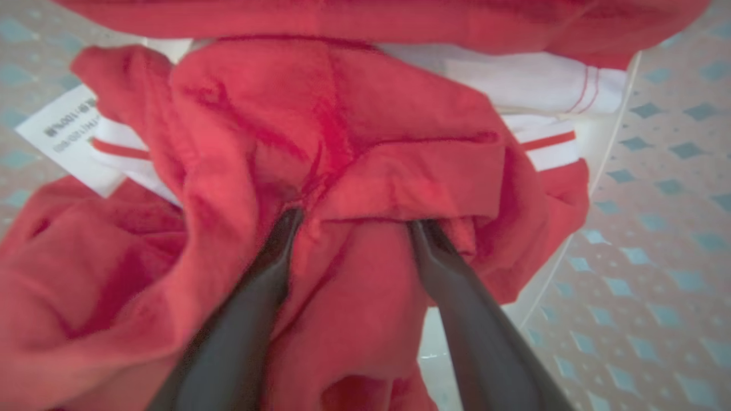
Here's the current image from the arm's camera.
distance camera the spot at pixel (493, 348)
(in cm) That's 5.7 centimeters.
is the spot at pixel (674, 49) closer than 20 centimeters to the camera yes
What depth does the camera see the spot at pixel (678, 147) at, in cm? I'd estimate 10.4 centimeters.
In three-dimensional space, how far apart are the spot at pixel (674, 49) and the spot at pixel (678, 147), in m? They're about 0.049 meters apart.
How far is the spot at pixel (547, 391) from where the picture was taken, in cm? 4.8 centimeters from the camera.
